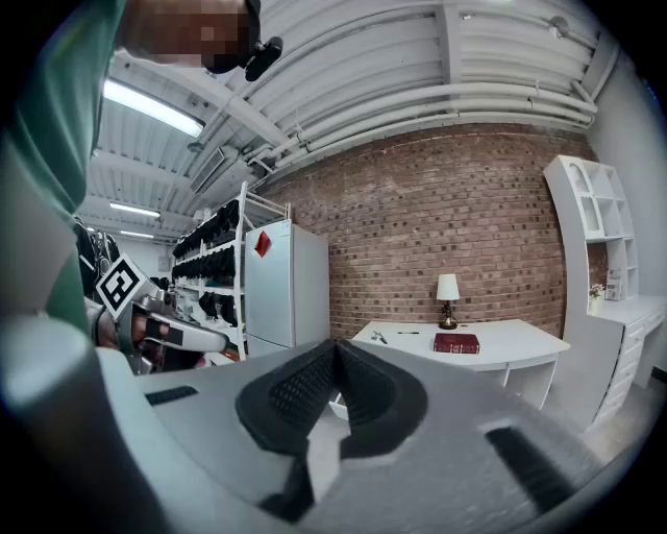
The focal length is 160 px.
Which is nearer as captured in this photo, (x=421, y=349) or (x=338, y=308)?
(x=421, y=349)

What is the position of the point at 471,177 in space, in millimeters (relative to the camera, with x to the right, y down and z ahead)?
(1118, -692, 967)

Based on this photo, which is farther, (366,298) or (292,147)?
(292,147)

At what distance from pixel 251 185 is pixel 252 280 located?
173.5 centimetres

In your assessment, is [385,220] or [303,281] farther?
[385,220]

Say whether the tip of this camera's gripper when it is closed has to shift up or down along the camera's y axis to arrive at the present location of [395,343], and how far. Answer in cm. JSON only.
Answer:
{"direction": "down", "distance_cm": 41.6}

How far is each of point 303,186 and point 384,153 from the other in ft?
3.236

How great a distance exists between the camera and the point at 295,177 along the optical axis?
1.869 metres

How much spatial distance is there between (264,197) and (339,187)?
128.4cm

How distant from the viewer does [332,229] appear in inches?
60.66

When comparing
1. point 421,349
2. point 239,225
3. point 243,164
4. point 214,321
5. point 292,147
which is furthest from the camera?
point 243,164

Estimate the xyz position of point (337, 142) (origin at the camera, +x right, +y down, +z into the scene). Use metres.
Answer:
(0.002, -1.208, 1.369)

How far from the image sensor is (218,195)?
7.325 feet

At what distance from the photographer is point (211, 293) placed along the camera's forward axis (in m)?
1.324

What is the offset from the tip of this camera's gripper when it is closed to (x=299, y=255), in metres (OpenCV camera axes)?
(-0.251, -0.095, 0.955)

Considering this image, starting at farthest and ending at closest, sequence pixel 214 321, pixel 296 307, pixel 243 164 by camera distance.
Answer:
pixel 243 164 → pixel 214 321 → pixel 296 307

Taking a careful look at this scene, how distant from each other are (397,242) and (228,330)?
5.544 feet

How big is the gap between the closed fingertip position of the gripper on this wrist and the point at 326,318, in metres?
1.330

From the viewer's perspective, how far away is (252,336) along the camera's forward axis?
3.519ft

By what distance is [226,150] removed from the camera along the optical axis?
1.458 meters

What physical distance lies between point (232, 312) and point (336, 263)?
39.31 inches

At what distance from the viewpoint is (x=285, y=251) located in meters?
0.974

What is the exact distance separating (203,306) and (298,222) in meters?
1.369

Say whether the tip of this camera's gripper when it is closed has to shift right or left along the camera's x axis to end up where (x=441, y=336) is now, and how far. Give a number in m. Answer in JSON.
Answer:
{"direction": "right", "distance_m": 0.566}

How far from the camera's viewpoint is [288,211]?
1.732 m

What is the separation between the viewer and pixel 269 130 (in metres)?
1.344

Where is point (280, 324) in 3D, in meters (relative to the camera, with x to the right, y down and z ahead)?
(-0.365, 0.416, 0.945)
